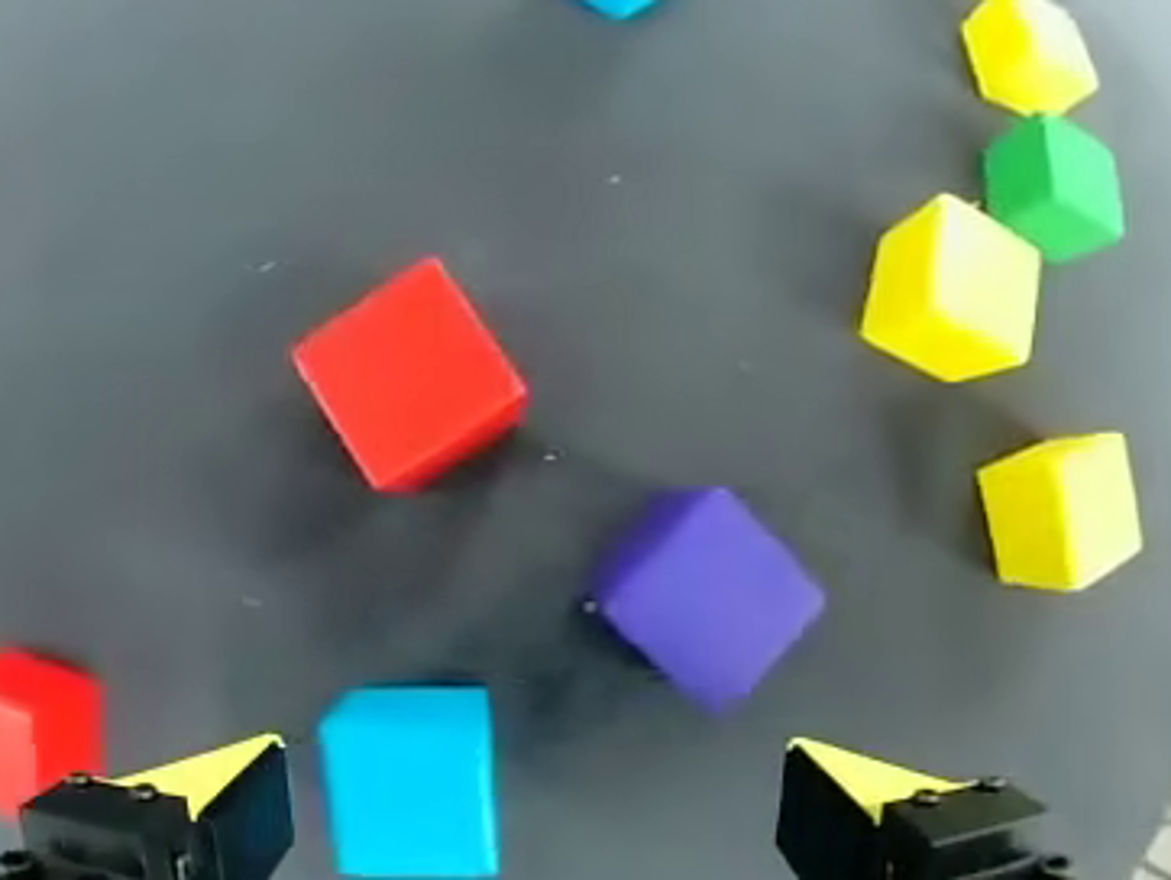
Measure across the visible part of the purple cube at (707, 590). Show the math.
Actual span ≈ 2.9 cm
Edge pixels: (645, 653), (766, 532)
Span in pixels = √((766 - 645)² + (653 - 532)²) = 171 px
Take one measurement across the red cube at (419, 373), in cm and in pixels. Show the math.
Actual span ≈ 3.0 cm
Edge pixels: (334, 429), (486, 331)
Span in pixels = √((486 - 334)² + (429 - 331)²) = 181 px
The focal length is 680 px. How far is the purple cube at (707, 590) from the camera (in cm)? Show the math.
Depth = focal length × actual span / span in pixels = 680 × 2.9 / 171 = 11.5 cm
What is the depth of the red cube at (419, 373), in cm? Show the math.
Depth = focal length × actual span / span in pixels = 680 × 3.0 / 181 = 11.3 cm
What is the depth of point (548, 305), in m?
0.142
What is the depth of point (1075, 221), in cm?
12.2
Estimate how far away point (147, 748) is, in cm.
13.6
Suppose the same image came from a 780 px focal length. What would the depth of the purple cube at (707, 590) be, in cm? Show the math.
Depth = focal length × actual span / span in pixels = 780 × 2.9 / 171 = 13.2 cm
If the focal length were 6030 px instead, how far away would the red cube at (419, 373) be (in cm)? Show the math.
Depth = focal length × actual span / span in pixels = 6030 × 3.0 / 181 = 99.9 cm
